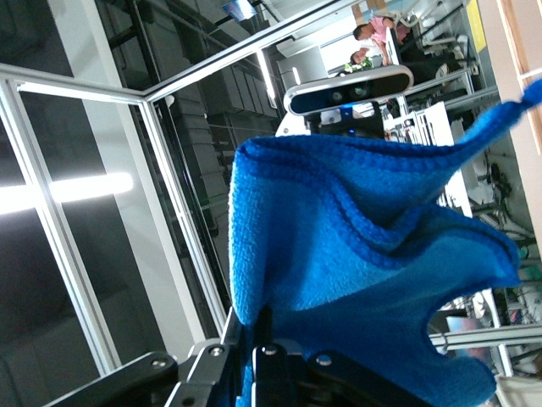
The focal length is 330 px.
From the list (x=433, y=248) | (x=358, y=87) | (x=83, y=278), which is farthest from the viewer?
(x=83, y=278)

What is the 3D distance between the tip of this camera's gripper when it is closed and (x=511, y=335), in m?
1.40

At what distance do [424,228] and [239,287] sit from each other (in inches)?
3.24

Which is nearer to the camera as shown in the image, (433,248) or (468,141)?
(468,141)

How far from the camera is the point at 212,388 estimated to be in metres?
0.09

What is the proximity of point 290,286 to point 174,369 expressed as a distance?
6.0cm

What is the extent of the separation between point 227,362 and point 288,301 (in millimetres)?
46

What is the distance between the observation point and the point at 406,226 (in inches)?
5.21

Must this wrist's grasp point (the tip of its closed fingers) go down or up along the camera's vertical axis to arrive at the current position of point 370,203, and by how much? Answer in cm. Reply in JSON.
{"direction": "up", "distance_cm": 6.0}

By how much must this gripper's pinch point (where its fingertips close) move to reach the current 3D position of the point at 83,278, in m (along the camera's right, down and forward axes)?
(-0.568, 0.165, 0.827)

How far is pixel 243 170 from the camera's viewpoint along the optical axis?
0.12 metres

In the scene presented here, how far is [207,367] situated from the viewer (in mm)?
107

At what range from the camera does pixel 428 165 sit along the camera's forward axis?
12.2 centimetres

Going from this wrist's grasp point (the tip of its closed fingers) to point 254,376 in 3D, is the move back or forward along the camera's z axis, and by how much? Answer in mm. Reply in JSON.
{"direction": "back", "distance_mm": 61}

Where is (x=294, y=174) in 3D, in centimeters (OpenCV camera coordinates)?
(0.8, -1.1, 12.3)

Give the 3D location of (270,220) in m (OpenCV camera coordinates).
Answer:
(-0.001, 0.006, 0.132)

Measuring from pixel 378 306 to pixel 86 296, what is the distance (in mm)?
1022

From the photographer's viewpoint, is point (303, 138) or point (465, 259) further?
point (465, 259)

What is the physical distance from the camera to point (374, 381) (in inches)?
3.85

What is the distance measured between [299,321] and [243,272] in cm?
4.2

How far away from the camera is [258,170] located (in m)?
0.12

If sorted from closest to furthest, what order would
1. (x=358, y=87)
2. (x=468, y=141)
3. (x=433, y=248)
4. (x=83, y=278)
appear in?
1. (x=468, y=141)
2. (x=433, y=248)
3. (x=358, y=87)
4. (x=83, y=278)

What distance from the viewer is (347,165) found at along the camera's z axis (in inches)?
4.95

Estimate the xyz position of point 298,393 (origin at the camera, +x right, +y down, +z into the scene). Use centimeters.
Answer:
(0.8, 5.7, 9.8)

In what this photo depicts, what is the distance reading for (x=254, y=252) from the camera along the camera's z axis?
0.13 metres

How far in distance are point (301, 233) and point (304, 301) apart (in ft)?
0.11

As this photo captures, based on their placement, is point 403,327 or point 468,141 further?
point 403,327
